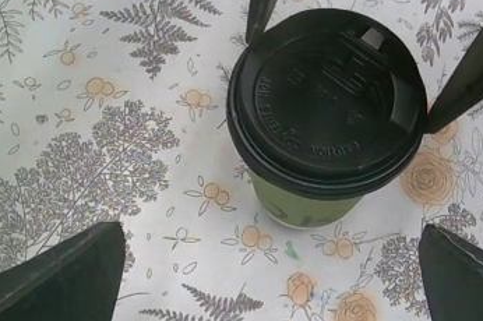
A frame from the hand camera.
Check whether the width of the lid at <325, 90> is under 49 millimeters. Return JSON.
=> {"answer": false}
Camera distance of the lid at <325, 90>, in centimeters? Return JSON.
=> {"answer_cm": 23.8}
